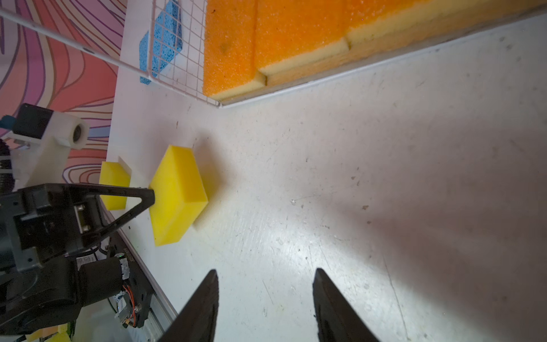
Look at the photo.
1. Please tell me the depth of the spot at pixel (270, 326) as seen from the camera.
Estimated at 17.3 cm.
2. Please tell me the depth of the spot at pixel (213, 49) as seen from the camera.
Estimated at 18.8 cm.
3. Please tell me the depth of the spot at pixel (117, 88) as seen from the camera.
Estimated at 46.5 cm.
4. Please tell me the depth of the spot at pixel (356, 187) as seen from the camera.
Estimated at 13.6 cm.
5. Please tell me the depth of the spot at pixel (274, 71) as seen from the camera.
Estimated at 16.2 cm.
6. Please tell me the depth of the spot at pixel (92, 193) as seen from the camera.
Estimated at 19.9 cm.
